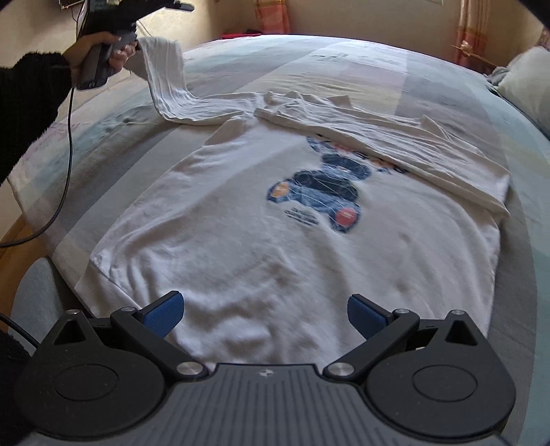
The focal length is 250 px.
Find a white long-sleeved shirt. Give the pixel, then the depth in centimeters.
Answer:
(275, 257), 22.8 centimeters

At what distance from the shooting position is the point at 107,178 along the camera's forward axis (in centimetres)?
36.0

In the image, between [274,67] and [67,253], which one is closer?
[67,253]

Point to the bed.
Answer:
[516,171]

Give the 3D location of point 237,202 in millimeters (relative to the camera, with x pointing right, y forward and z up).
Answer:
(-32, 281, 37)

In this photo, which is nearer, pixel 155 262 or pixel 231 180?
pixel 155 262

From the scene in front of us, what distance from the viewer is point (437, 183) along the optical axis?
26.3 cm

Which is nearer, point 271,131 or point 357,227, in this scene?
point 357,227

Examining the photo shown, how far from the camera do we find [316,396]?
4.8 cm

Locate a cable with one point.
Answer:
[70,154]

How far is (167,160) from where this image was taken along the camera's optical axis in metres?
0.359

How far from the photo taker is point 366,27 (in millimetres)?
1585

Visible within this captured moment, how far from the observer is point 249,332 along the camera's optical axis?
0.189 meters

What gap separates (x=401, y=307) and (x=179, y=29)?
7.993 ft

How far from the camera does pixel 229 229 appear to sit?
258 mm

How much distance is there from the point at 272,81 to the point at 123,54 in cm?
37.8

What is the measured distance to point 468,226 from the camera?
8.63 inches

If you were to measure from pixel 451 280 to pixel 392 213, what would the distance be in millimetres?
94

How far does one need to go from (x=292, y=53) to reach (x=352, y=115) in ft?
1.958

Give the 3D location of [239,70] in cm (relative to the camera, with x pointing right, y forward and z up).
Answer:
(-7.8, 64.0, 49.0)
